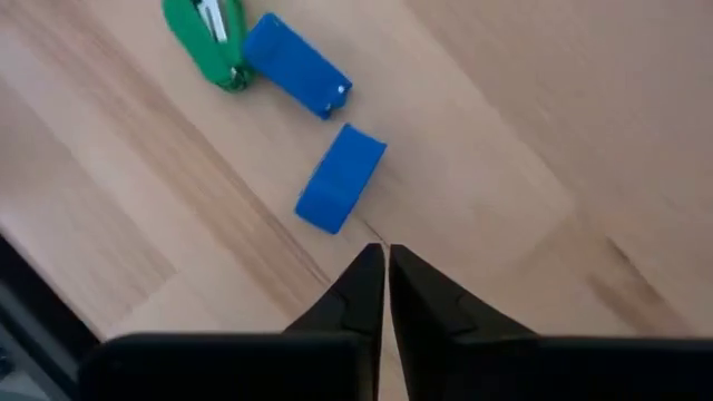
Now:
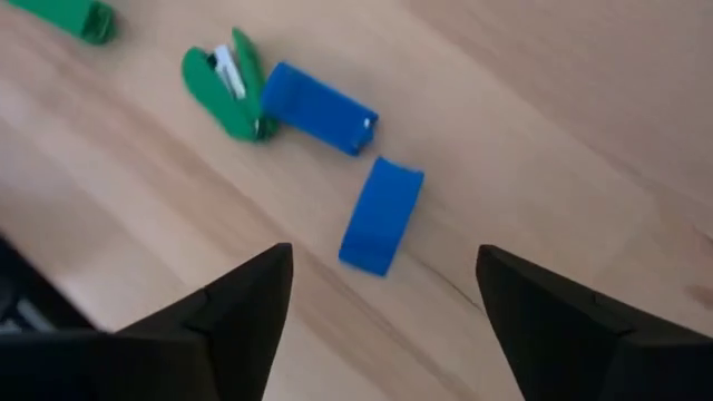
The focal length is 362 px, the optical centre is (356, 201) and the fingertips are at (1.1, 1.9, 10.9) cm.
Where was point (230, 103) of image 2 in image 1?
[209, 43]
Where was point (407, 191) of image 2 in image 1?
[368, 158]
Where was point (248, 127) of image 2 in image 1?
[225, 71]
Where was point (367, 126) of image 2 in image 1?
[340, 92]
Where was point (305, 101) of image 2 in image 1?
[286, 56]
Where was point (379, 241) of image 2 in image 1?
[335, 201]
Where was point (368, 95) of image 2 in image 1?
[346, 64]
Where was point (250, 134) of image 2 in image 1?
[225, 78]
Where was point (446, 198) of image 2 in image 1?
[402, 172]
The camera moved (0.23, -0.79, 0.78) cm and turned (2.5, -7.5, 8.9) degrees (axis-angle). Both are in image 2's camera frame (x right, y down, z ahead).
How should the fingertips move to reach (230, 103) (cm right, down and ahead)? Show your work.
In image 1: (209, 43)
Lens distortion: small
With the camera's turn undone = (209, 43) rotated by (-2.5, 7.5, -8.9) degrees = (244, 88)
Parallax in y = 88 - 103 = -15 px
Pixels from centre = 88 - 201 = -113 px
Depth = (focal length × move down - pixels from centre × move ahead) / parallax = (362 × (-0.79) - (-113) × 0.78) / (-15) = (-285.98 - (-88.14)) / (-15) = -197.84 / (-15) = 13.2 cm
Right of the camera = (x - centre x) × depth / focal length = (230 - 356) × 13.2 / 362 = -4.6 cm
Down from the camera = (y - centre y) × depth / focal length = (103 - 201) × 13.2 / 362 = -3.6 cm
From the fingertips = (right, down, depth) - fingertips = (-4.6, -3.6, 13.2) - (1.1, 1.9, 10.9) = (-5.7, -5.5, 2.3) cm
Is that point where the fingertips would close? no
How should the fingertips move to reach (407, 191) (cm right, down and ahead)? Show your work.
In image 1: (368, 158)
Lens distortion: small
With the camera's turn undone = (368, 158) rotated by (-2.5, 7.5, -8.9) degrees = (410, 168)
Parallax in y = 168 - 191 = -23 px
Pixels from centre = 168 - 201 = -33 px
Depth = (focal length × move down - pixels from centre × move ahead) / parallax = (362 × (-0.79) - (-33) × 0.78) / (-23) = (-285.98 - (-25.74)) / (-23) = -260.24 / (-23) = 11.3 cm
Right of the camera = (x - centre x) × depth / focal length = (407 - 356) × 11.3 / 362 = 1.6 cm
Down from the camera = (y - centre y) × depth / focal length = (191 - 201) × 11.3 / 362 = -0.3 cm
From the fingertips = (right, down, depth) - fingertips = (1.6, -0.3, 11.3) - (1.1, 1.9, 10.9) = (0.5, -2.2, 0.4) cm
Is that point where the fingertips would close? no
